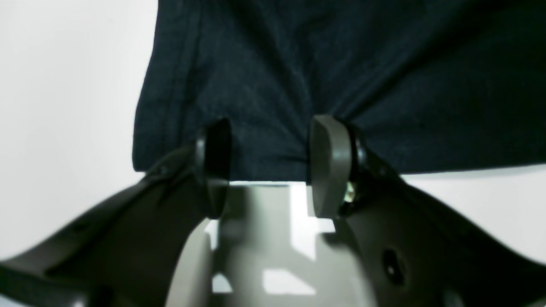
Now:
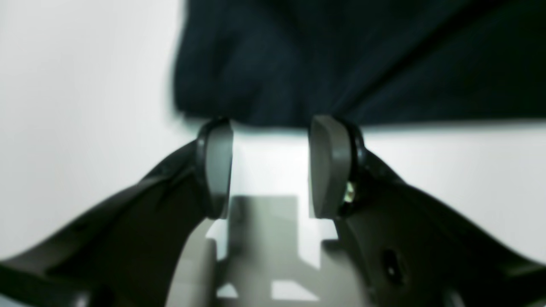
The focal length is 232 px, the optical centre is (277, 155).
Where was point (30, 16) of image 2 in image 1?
out of view
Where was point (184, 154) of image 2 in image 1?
on the gripper
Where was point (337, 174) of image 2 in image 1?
on the gripper
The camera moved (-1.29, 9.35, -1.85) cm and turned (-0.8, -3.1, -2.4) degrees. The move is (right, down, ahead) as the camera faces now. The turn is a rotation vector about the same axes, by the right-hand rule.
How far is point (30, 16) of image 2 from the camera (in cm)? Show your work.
Match in image 1: out of view, so can't triangulate
Depth by eye ≈ 15.9 cm
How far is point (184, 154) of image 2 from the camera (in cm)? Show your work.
Match in image 1: it moves with the camera, so can't triangulate
Depth by eye ≈ 8.4 cm
